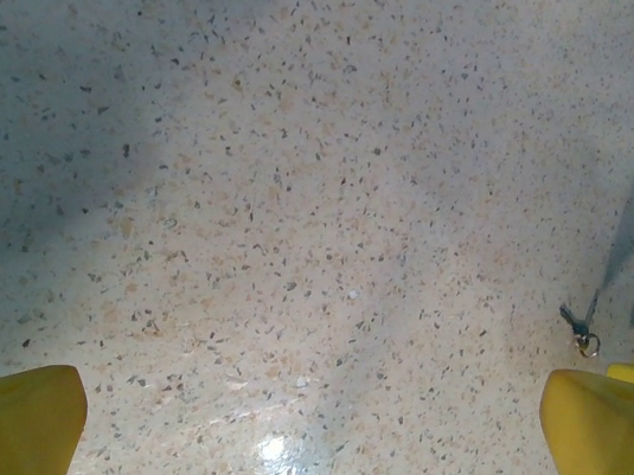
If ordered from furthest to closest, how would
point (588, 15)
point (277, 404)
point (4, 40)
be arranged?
point (588, 15) → point (277, 404) → point (4, 40)

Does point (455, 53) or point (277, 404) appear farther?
point (455, 53)

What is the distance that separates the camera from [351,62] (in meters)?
0.19

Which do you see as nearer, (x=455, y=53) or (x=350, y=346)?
(x=350, y=346)

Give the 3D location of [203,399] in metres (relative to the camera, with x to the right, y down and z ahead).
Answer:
(-0.040, 0.057, 0.161)

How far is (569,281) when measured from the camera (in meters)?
0.28

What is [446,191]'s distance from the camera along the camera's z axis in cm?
22.4

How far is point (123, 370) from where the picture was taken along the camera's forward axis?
0.15 m

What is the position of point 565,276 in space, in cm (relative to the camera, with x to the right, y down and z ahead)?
(14.8, 2.3, 27.8)

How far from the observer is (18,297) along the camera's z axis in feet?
0.43

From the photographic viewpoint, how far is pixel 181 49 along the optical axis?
156 mm

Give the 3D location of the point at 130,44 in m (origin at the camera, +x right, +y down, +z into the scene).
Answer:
(-0.061, -0.063, 0.147)

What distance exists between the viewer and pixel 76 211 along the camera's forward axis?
0.14 meters

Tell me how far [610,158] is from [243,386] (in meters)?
0.28

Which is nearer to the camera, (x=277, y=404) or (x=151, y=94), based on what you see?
(x=151, y=94)

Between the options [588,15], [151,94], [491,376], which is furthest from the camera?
[588,15]

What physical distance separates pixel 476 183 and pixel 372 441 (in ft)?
0.44

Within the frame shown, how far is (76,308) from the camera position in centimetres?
14.0

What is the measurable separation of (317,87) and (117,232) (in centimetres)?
9.5

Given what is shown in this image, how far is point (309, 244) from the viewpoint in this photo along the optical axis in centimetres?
18.4

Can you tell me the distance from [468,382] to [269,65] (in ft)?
0.58

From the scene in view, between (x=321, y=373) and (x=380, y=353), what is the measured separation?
31mm

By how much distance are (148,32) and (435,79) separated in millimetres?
133
